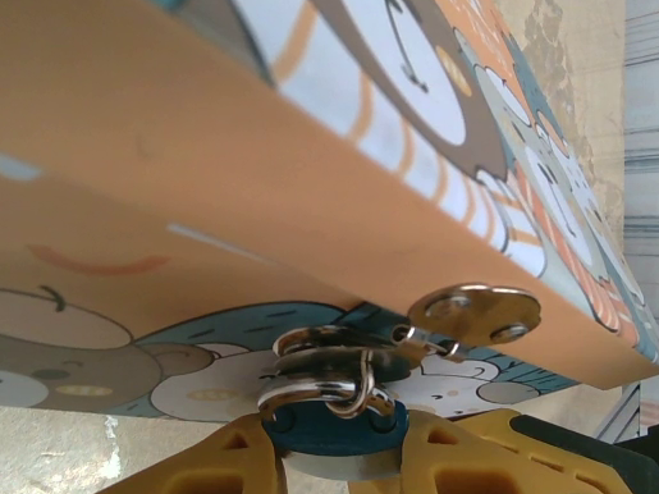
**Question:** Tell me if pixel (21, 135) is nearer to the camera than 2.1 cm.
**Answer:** Nope.

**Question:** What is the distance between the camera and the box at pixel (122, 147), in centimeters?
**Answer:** Looks like 4.0 cm.

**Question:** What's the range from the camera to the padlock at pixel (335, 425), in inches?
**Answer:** The padlock at pixel (335, 425) sits about 3.3 in away.

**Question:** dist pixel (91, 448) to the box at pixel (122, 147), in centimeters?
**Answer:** 13.2 cm or so.

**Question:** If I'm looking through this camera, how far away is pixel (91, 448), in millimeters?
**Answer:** Close to 142 mm.

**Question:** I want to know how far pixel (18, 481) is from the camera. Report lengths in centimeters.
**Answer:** Roughly 12.9 cm from the viewpoint.

